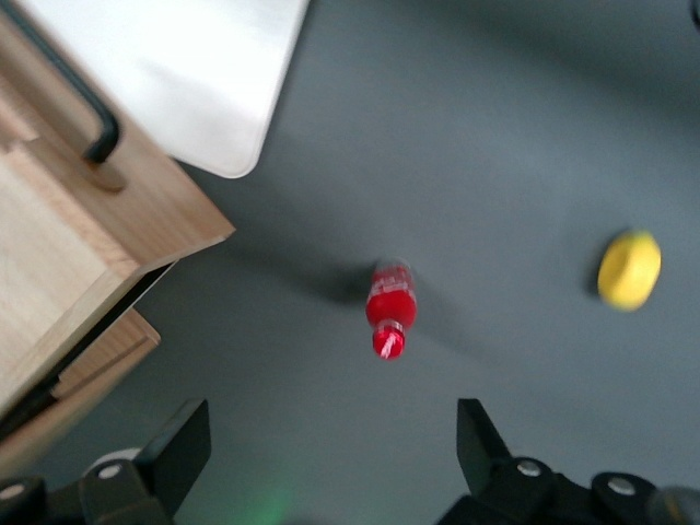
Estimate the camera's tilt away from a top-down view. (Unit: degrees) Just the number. 17
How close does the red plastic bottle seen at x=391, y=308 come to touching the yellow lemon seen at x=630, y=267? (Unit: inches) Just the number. 8.6
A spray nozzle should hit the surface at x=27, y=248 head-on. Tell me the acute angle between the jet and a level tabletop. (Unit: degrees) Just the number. 86
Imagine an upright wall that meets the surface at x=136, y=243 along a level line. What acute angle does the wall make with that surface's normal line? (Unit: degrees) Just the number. 86
